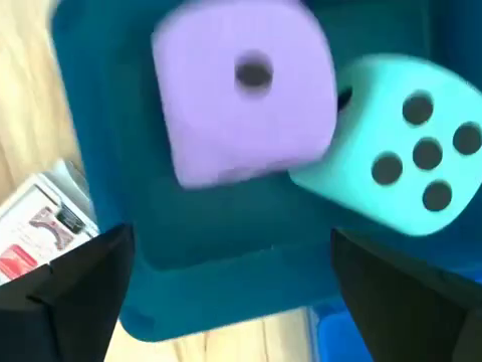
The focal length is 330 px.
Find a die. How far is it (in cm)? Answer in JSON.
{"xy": [401, 170], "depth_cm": 15.8}
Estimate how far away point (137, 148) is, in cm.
22.4
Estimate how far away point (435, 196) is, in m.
0.163
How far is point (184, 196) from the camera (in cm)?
23.3
